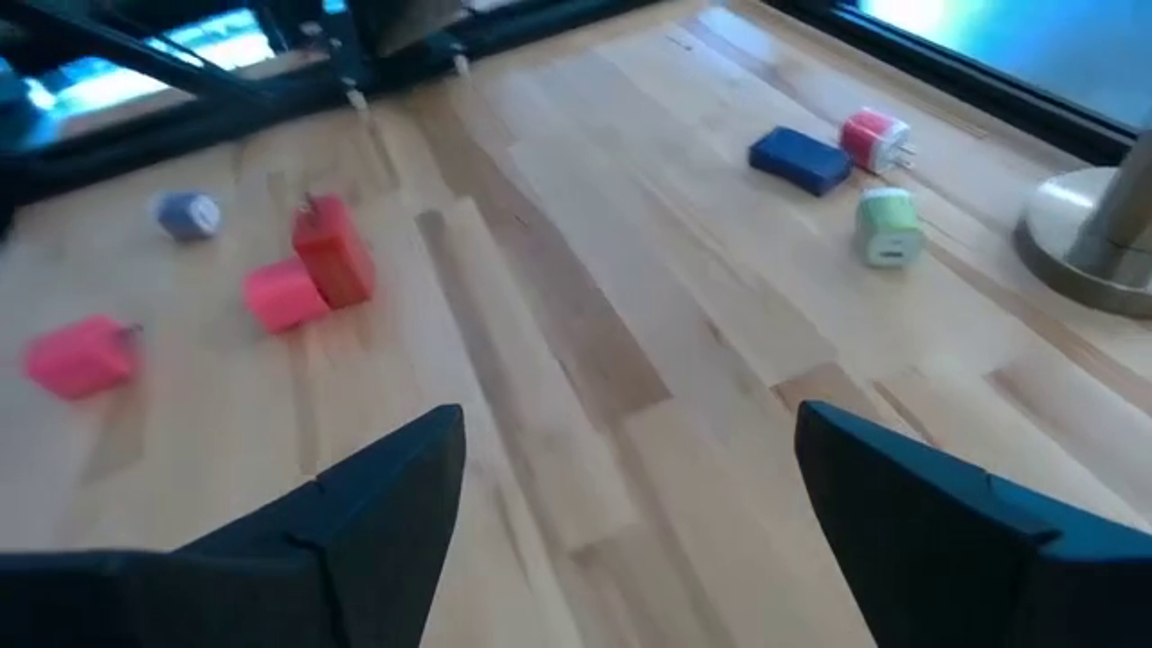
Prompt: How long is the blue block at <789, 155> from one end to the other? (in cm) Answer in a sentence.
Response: The estimate for the length of the blue block at <789, 155> is 6.3 cm.

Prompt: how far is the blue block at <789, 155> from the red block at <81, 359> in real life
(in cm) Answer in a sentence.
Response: The segment joining the red block at <81, 359> and the blue block at <789, 155> has a length of 45.3 cm.

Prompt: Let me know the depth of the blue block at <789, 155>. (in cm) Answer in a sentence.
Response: In this image, the depth of the blue block at <789, 155> is roughly 39.3 cm.

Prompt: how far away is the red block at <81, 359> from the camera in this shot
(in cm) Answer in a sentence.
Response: From the look of it, the red block at <81, 359> is 33.3 cm from the camera.

